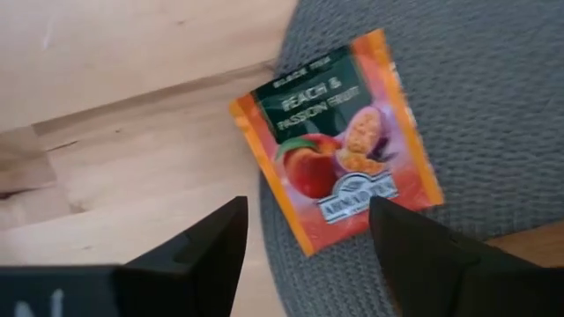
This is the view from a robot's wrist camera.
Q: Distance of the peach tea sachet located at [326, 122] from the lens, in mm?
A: 115 mm
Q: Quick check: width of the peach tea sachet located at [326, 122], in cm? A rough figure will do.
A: 6 cm
